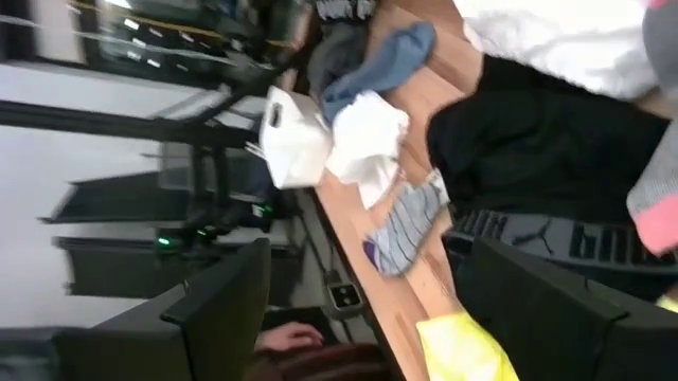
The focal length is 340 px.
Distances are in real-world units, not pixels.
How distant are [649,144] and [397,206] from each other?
0.264 meters

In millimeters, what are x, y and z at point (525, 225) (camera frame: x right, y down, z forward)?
(141, 28, 267)

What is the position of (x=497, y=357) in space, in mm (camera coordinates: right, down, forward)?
(132, 145, 296)

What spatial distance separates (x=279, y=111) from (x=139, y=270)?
2612mm

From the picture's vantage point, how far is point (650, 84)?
21.6 centimetres

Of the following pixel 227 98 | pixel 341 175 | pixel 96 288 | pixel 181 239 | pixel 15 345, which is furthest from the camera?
pixel 96 288

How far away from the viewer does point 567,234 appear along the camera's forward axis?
0.799 feet

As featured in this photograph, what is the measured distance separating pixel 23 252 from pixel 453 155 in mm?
3537

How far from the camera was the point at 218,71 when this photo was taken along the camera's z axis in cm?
360.0

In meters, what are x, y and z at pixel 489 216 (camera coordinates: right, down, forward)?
(0.126, 0.023, 0.298)

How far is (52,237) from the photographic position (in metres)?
2.730

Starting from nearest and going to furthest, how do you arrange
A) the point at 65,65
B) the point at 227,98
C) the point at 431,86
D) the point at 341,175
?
the point at 431,86
the point at 341,175
the point at 227,98
the point at 65,65

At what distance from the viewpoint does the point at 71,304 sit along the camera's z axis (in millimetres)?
2830

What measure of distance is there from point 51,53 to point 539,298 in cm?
412.5

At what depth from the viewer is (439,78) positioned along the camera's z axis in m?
0.390

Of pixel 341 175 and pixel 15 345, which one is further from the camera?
pixel 341 175

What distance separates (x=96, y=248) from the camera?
2.528m

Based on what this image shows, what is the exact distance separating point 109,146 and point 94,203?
78.5cm

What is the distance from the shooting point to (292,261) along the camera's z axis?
3117mm

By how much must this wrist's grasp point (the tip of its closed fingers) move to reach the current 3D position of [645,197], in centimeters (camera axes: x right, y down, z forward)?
(16.8, -1.4, 9.3)

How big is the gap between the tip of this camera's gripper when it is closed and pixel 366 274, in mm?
418

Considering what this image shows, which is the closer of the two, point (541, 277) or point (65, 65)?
point (541, 277)

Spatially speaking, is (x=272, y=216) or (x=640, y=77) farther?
(x=272, y=216)

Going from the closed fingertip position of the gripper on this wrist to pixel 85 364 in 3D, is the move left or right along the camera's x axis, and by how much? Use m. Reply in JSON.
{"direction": "left", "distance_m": 0.040}

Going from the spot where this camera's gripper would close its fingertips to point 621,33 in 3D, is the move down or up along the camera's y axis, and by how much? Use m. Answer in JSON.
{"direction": "up", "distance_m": 0.112}

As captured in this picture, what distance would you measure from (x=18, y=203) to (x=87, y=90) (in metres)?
1.134

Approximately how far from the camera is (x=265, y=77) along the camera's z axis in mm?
700
